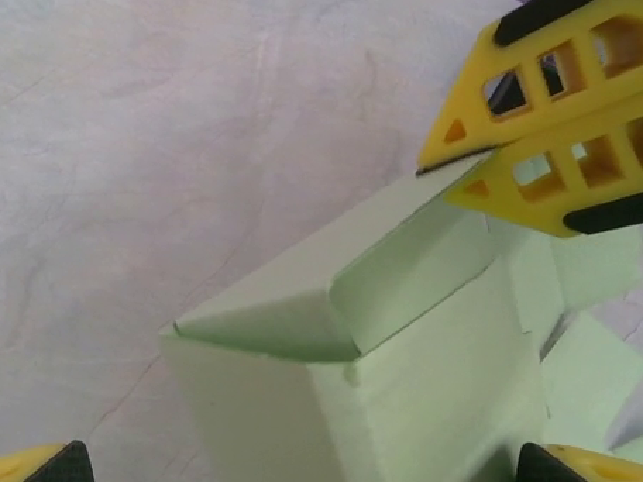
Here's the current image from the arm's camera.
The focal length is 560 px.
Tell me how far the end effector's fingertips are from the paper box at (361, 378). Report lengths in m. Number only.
0.03
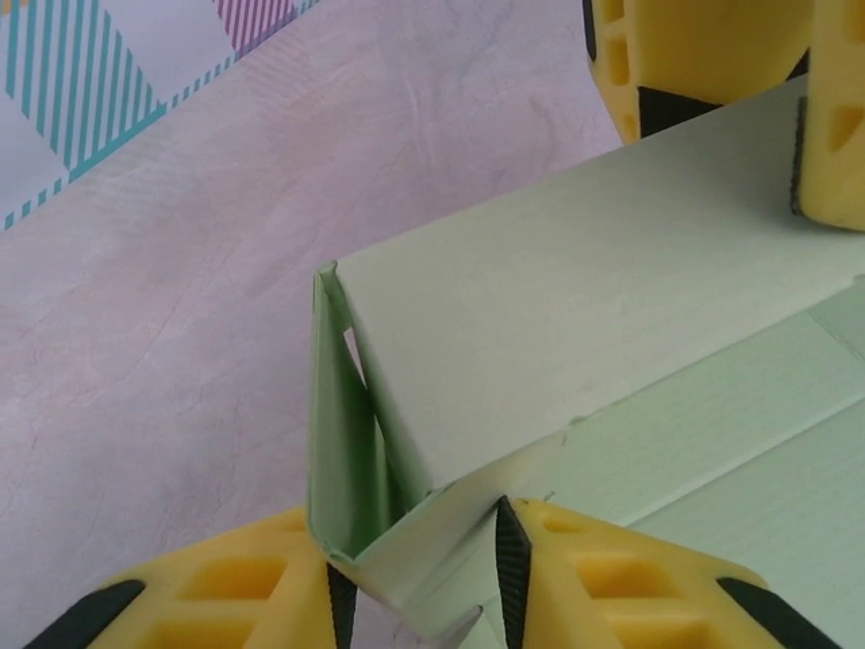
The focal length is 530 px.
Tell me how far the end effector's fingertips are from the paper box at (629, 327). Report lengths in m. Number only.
0.05
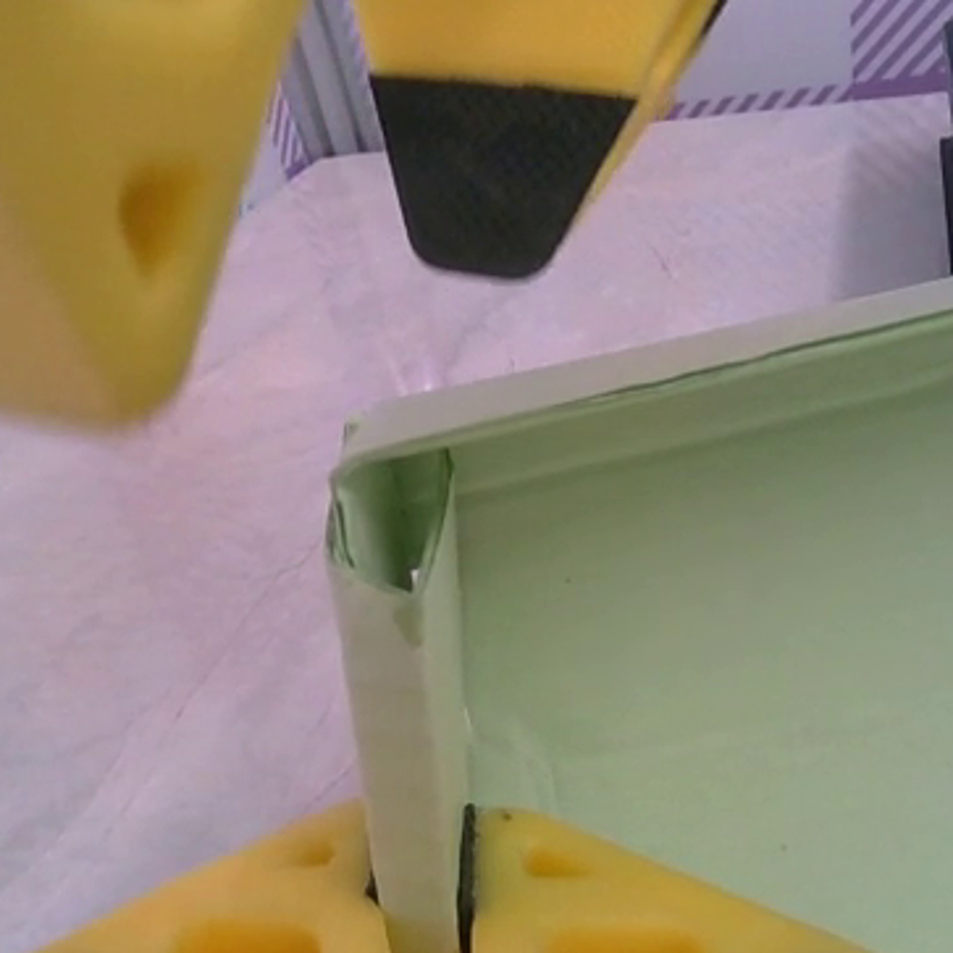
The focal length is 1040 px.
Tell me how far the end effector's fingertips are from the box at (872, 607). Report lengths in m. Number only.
0.05
